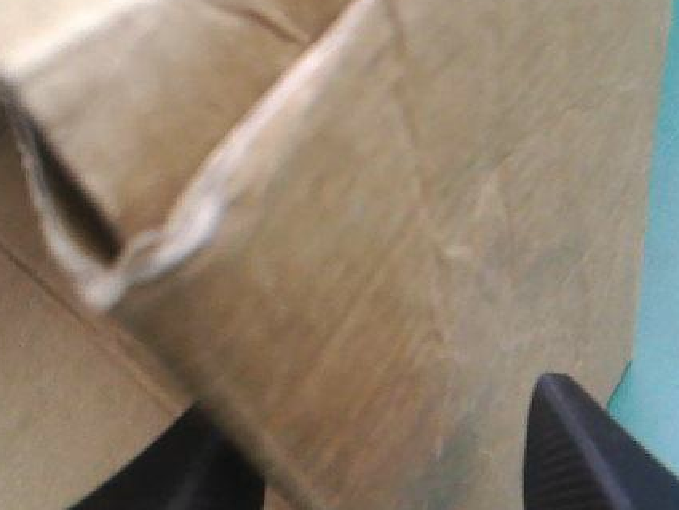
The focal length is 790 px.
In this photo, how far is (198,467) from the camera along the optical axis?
91 millimetres

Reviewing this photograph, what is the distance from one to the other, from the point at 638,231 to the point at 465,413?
0.227ft

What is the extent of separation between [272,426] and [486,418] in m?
0.06

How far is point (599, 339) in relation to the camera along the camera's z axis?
17.5 cm

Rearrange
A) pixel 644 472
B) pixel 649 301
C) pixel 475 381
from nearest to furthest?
pixel 644 472, pixel 475 381, pixel 649 301

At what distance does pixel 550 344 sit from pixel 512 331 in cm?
2.3

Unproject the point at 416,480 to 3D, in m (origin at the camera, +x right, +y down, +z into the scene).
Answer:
(0.011, 0.033, 0.118)

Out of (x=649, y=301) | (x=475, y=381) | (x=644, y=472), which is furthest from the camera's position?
(x=649, y=301)

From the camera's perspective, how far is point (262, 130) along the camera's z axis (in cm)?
6.7

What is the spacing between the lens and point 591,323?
0.541 ft

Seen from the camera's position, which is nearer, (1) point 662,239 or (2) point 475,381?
(2) point 475,381

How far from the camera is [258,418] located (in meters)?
0.08

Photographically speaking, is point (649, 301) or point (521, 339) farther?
point (649, 301)

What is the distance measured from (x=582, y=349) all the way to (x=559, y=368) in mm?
11

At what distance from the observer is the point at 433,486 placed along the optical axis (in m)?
0.12

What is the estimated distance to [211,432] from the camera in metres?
0.10

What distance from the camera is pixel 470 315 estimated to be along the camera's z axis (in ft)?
0.36

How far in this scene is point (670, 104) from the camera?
272 mm

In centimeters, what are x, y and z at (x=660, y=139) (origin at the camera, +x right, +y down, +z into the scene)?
(11.1, -4.0, 26.6)

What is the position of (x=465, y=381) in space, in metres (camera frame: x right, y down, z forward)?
(0.019, 0.019, 0.119)

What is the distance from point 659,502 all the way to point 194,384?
50mm
